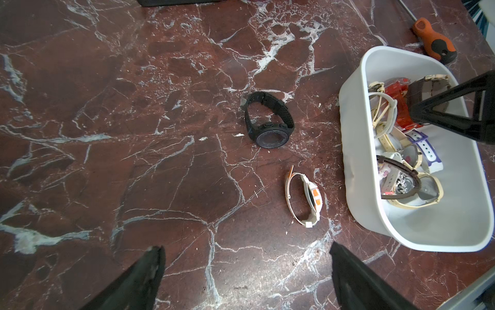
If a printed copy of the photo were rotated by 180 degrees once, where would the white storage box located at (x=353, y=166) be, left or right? left
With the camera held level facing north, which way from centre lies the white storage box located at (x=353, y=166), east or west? east
